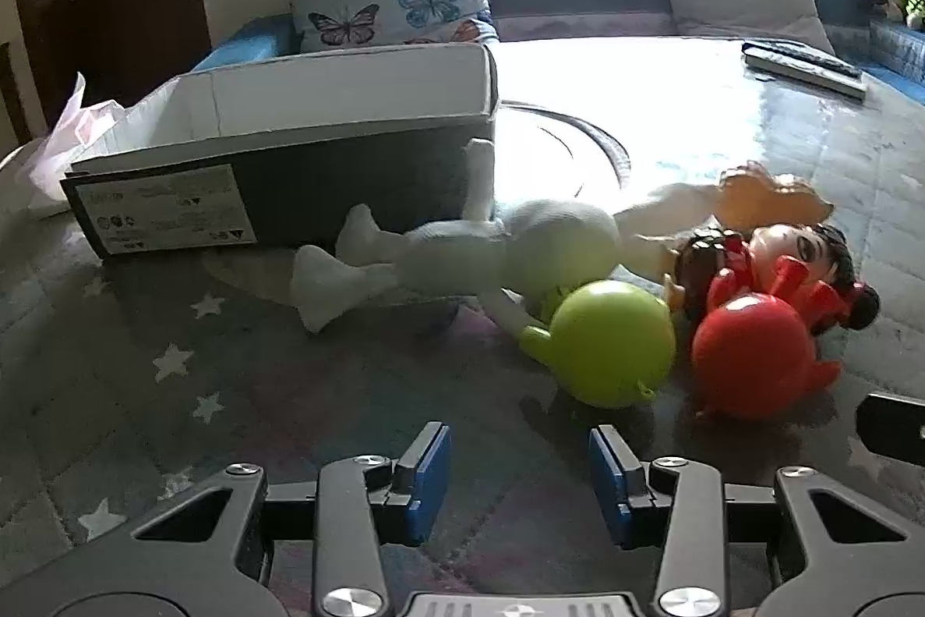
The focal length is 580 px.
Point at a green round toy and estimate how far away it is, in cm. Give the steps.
Pixel: (610, 342)
Opposite edges: (564, 299), (658, 387)
Apparent size = sqrt((658 - 564)**2 + (387 - 299)**2) = 129 px
Actual size ~ 4.8 cm
Distance = focal length * actual size / apparent size = 580 * 4.8 / 129 = 21.6 cm
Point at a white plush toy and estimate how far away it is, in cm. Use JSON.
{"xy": [545, 246], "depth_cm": 25.2}
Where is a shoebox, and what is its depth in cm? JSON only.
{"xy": [255, 151], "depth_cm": 27.8}
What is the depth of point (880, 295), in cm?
28.2
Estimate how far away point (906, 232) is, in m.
0.334
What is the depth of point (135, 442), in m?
0.212
